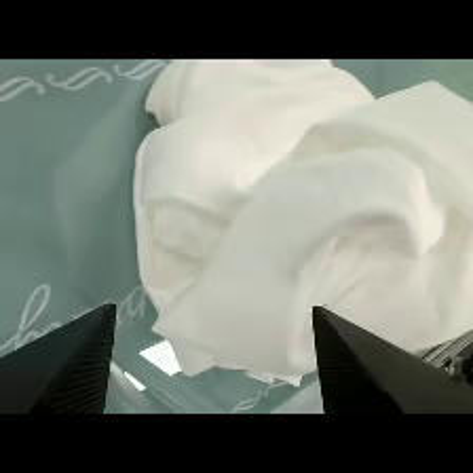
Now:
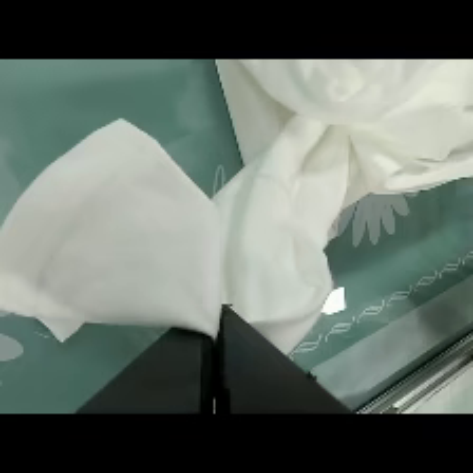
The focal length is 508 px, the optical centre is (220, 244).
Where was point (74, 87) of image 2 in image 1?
out of view
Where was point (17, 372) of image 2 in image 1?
out of view
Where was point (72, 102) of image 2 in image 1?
out of view
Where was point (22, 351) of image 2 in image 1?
out of view
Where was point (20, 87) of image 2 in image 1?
out of view
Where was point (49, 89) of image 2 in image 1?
out of view
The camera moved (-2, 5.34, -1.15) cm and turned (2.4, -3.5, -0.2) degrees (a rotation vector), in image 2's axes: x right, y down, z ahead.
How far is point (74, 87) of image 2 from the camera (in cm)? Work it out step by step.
Match in image 1: out of view, so can't triangulate
Depth by eye ≈ 24.3 cm
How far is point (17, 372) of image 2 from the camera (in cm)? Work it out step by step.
Match in image 1: out of view, so can't triangulate
Depth by eye ≈ 24.7 cm
